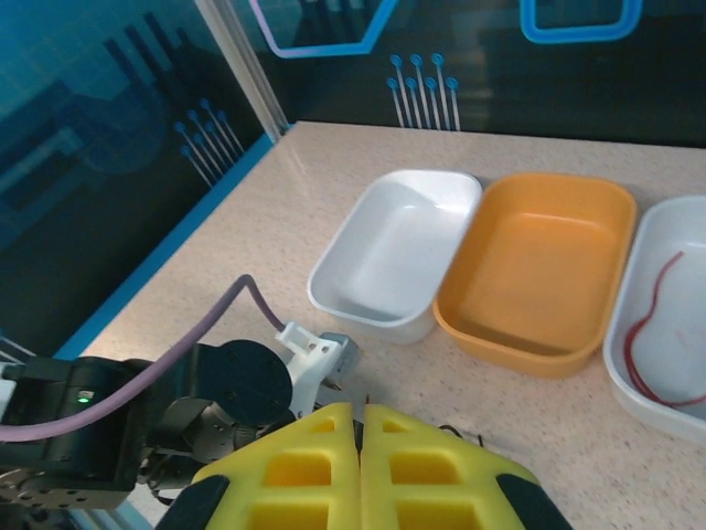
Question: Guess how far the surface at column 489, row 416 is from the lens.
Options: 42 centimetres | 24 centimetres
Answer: 42 centimetres

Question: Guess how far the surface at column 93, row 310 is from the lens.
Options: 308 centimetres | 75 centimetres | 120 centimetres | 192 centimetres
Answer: 75 centimetres

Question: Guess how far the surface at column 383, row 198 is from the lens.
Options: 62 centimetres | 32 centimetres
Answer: 62 centimetres

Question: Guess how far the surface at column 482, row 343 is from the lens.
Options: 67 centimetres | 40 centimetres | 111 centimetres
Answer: 40 centimetres

